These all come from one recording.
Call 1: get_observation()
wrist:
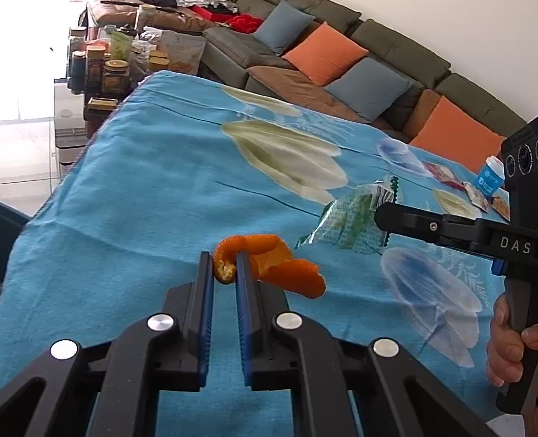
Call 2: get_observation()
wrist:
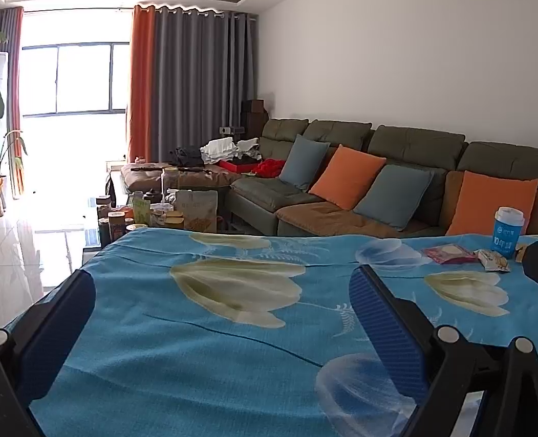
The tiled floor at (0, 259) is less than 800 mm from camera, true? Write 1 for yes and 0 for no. 0
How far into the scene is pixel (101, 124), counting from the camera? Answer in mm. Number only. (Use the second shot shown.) 3370
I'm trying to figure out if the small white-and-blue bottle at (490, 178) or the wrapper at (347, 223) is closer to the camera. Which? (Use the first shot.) wrapper
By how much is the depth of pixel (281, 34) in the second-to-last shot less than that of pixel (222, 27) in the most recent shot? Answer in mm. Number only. 1425
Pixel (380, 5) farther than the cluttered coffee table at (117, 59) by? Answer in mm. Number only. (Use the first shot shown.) 885
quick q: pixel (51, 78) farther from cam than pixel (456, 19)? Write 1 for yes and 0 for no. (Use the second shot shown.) 1
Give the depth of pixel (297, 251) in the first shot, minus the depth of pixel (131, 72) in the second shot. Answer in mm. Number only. -2814
